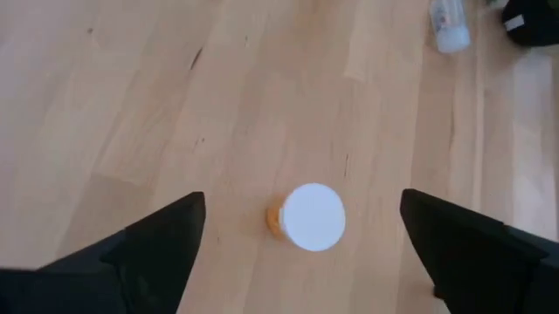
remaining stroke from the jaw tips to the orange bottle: 6.7 centimeters
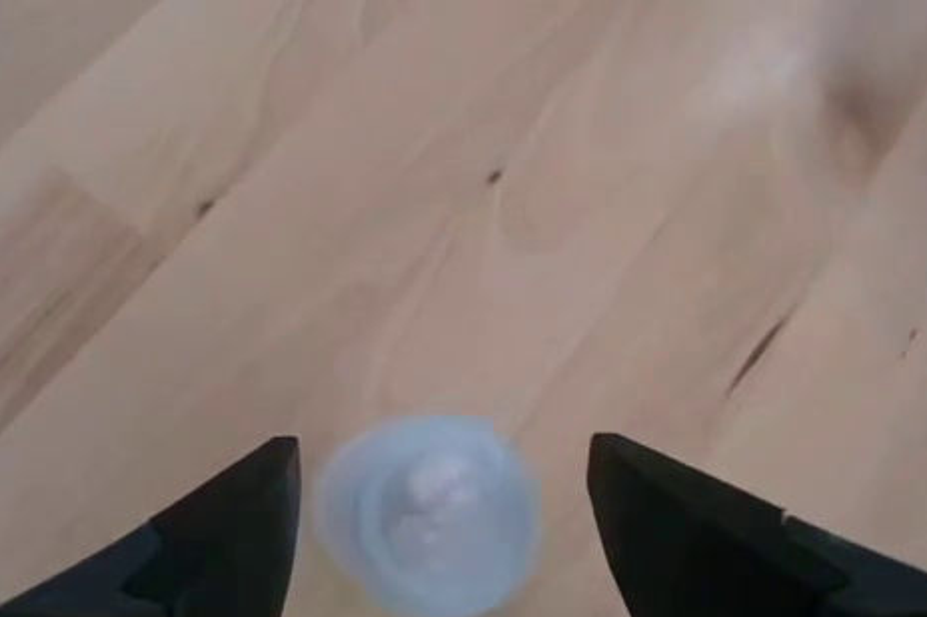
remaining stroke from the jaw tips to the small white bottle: 3.5 centimeters
